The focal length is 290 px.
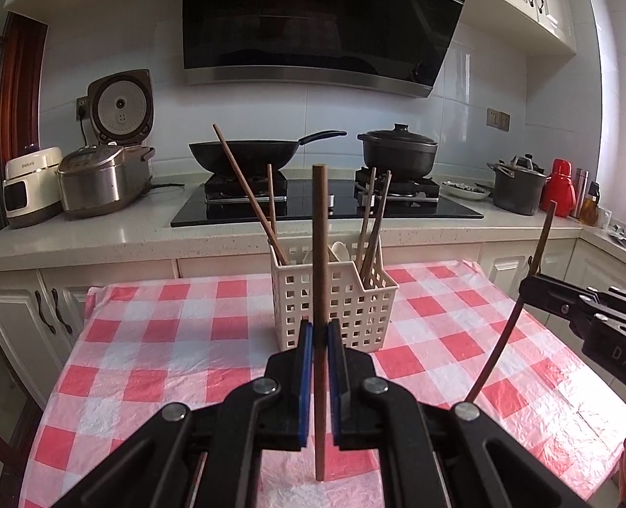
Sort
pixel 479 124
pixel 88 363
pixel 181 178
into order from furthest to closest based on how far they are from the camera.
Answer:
pixel 479 124, pixel 181 178, pixel 88 363

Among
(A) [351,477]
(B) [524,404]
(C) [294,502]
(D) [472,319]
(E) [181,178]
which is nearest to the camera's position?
(C) [294,502]

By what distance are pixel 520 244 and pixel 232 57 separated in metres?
1.065

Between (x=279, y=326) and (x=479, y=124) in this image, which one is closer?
(x=279, y=326)

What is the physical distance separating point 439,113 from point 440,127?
6.8cm

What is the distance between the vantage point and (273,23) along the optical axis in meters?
0.687

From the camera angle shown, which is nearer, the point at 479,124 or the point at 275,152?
the point at 275,152

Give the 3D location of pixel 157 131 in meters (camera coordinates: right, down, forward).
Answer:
(-0.570, -0.448, 0.906)

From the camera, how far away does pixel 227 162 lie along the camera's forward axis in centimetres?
67.6

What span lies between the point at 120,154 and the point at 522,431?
0.981 m

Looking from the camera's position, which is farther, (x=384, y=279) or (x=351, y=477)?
(x=384, y=279)

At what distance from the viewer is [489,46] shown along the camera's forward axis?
38.89 inches

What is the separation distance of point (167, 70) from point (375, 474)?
1211 millimetres

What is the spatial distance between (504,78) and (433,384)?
153.8 cm

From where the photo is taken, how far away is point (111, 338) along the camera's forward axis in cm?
37.1

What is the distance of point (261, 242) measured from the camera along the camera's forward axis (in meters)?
0.536

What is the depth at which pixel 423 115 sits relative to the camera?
1.092 m

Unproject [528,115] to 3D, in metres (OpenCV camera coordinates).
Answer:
(1.162, -0.760, 1.147)

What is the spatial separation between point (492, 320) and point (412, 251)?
9.60 inches

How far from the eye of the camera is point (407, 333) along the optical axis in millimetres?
422

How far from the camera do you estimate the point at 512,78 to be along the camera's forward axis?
3.520ft

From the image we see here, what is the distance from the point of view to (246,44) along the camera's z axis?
28.70 inches

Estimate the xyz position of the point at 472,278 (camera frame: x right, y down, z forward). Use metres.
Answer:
(0.357, 0.055, 0.589)
